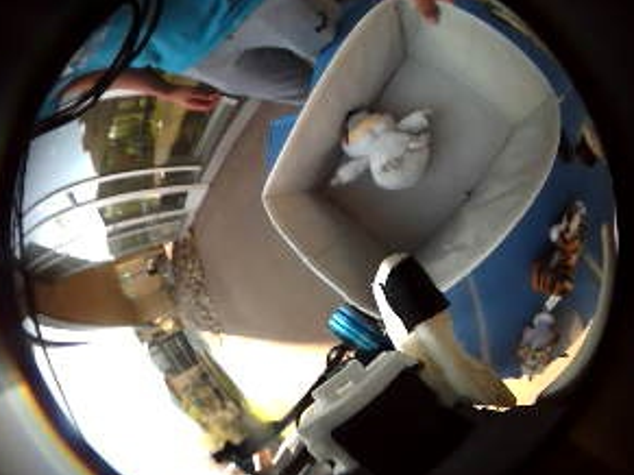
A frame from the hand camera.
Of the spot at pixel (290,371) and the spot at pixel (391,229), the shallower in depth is the spot at pixel (391,229).
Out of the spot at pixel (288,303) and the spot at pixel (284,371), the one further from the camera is the spot at pixel (284,371).
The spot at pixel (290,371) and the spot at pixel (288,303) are 1.6 meters apart.
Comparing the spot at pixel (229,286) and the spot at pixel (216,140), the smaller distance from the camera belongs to the spot at pixel (216,140).
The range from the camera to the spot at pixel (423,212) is 0.2 meters.
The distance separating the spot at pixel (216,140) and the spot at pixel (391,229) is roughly 2.1 meters.
